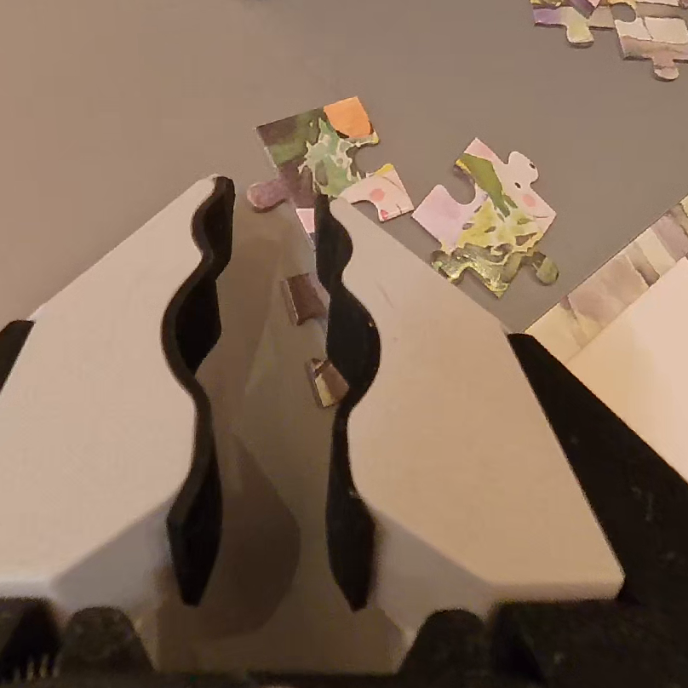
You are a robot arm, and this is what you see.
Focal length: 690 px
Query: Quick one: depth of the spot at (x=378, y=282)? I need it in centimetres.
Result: It's 10.5cm away.
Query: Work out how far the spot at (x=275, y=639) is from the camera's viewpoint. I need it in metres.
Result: 0.146m or so.
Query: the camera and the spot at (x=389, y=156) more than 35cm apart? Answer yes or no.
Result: no
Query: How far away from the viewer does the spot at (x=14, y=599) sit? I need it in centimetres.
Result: 6.3cm, roughly.
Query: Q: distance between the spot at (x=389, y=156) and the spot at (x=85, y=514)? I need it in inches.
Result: They're about 5.3in apart.
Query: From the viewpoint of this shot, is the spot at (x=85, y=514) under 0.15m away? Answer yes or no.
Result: yes
